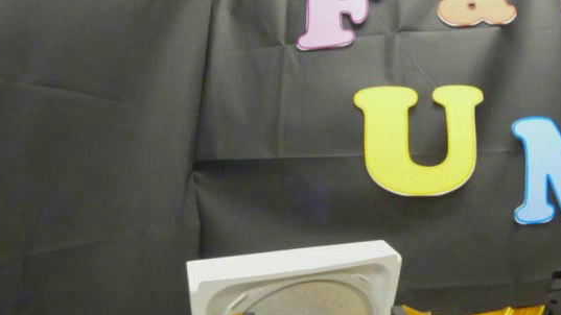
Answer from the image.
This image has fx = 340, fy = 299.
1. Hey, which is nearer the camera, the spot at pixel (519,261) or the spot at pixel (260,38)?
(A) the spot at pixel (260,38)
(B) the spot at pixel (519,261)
(B)
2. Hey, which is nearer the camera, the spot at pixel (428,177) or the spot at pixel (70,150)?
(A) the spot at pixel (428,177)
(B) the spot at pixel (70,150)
(B)
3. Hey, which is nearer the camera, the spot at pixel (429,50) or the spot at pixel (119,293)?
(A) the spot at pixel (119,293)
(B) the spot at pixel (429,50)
(A)
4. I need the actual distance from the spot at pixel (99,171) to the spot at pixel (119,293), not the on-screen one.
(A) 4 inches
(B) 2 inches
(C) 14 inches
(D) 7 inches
(C)
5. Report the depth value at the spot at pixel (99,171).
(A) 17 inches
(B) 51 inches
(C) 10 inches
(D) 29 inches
(D)
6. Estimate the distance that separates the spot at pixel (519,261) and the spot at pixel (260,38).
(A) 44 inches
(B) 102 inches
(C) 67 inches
(A)
